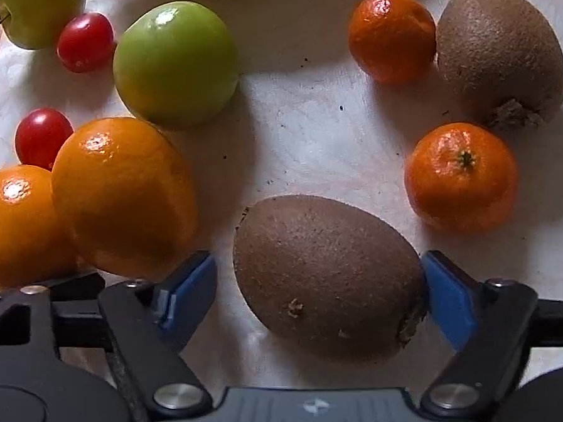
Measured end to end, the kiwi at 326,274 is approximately 6.4 cm.
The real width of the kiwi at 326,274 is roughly 4.5 cm.
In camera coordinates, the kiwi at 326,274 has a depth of 13.0 cm.
